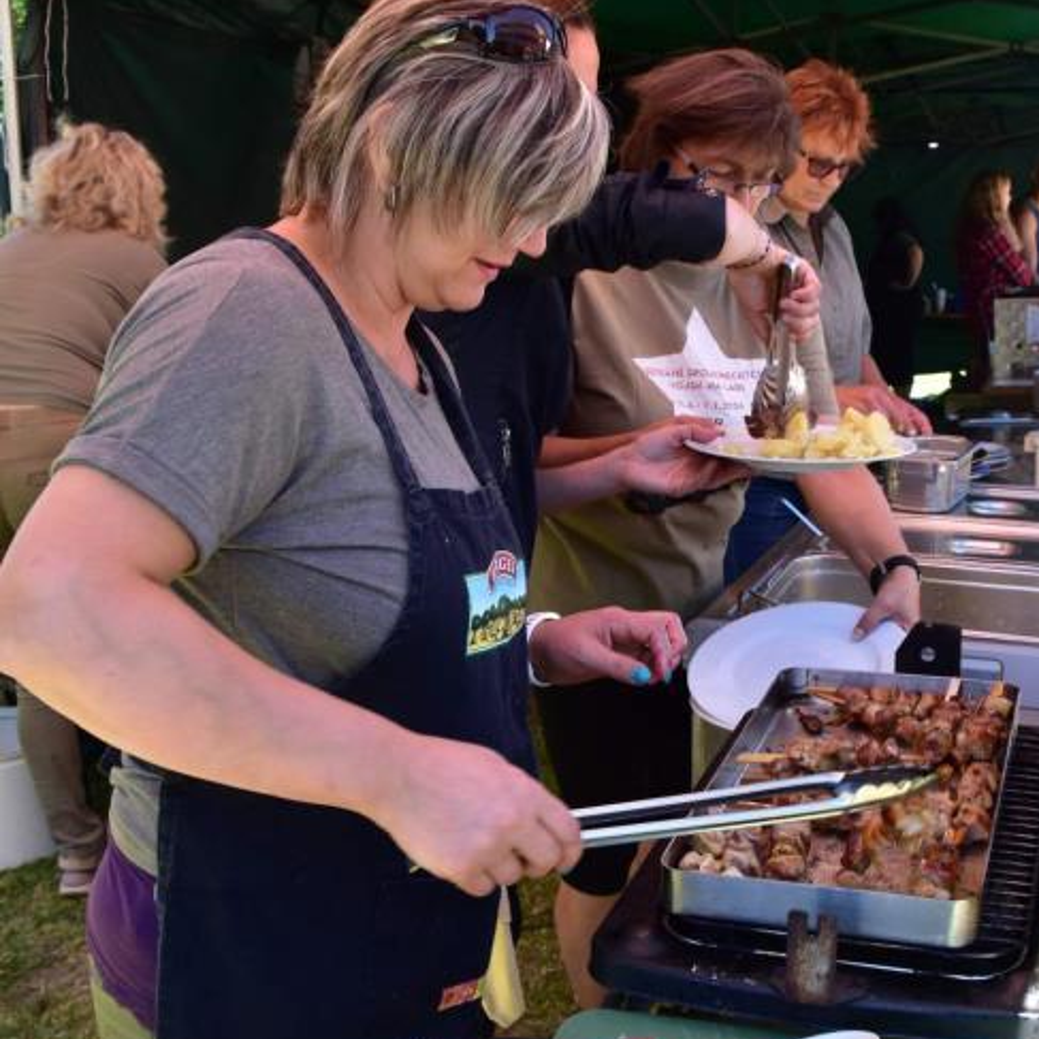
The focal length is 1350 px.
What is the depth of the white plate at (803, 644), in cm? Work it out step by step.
Edge pixels: (692, 710), (906, 631)
Actual size ≈ 34.5 cm
Size in the image = sqrt((906 - 692)^2 + (710 - 631)^2) = 228 px
Distance from the camera = focal length * actual size / size in the image = 1350 * 34.5 / 228 = 204.3 cm
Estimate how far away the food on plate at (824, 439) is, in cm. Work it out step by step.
Edge pixels: (707, 444), (913, 441)
Actual size ≈ 36.5 cm
Size in the image = sqrt((913 - 707)^2 + (444 - 441)^2) = 206 px
Distance from the camera = focal length * actual size / size in the image = 1350 * 36.5 / 206 = 239.2 cm
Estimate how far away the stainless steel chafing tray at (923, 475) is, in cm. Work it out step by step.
Edge pixels: (883, 475), (972, 475)
Actual size ≈ 20.8 cm
Size in the image = 972 - 883 = 89 px
Distance from the camera = focal length * actual size / size in the image = 1350 * 20.8 / 89 = 315.5 cm
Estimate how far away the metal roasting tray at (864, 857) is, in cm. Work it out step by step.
Edge pixels: (667, 851), (992, 851)
Actual size ≈ 30.8 cm
Size in the image = 992 - 667 = 325 px
Distance from the camera = focal length * actual size / size in the image = 1350 * 30.8 / 325 = 127.9 cm
